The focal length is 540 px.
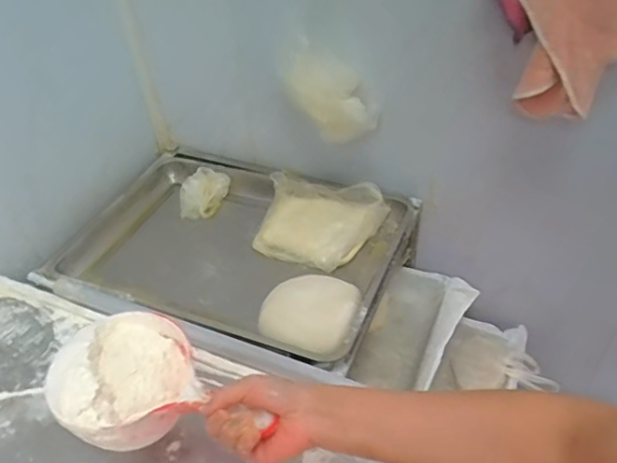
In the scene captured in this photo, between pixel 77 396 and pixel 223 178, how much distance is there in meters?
0.739

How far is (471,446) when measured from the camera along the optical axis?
16.97 inches

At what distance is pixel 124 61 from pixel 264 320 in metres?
0.675

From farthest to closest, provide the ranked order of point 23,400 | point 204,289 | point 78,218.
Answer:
point 78,218, point 204,289, point 23,400

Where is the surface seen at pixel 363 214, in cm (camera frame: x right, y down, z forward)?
(11.0, -3.4, 108.3)

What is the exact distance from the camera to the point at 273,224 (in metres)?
1.098

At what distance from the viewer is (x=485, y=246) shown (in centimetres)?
120.5

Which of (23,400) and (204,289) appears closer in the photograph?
(23,400)

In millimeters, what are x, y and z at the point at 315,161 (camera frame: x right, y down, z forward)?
(16, -150, 1172)

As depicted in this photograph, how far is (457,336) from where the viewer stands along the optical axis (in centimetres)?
121.5

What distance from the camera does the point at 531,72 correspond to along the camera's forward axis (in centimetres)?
75.8

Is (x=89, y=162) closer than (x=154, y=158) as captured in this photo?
Yes

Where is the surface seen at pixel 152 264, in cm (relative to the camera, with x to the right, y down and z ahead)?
(-30.6, 6.5, 106.6)

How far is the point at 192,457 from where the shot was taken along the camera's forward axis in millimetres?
710

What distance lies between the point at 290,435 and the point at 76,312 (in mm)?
537

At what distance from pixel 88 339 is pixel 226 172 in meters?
0.687

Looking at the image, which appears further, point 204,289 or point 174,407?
point 204,289

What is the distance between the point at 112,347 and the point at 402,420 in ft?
1.183

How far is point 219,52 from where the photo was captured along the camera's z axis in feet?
3.587

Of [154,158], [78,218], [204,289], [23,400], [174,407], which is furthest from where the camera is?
[154,158]

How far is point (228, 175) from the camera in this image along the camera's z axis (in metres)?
1.243

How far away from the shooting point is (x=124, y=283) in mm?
1038

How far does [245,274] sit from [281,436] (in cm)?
56.4
